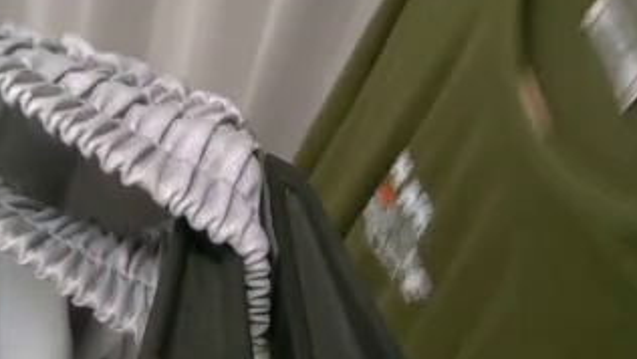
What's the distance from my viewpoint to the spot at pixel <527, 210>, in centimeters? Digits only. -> 32.6
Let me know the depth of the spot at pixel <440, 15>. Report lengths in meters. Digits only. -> 0.451
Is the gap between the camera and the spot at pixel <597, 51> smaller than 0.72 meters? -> yes
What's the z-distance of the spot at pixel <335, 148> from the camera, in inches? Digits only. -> 21.6
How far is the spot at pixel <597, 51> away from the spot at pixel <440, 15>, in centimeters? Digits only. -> 14.7
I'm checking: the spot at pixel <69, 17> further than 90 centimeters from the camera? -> yes
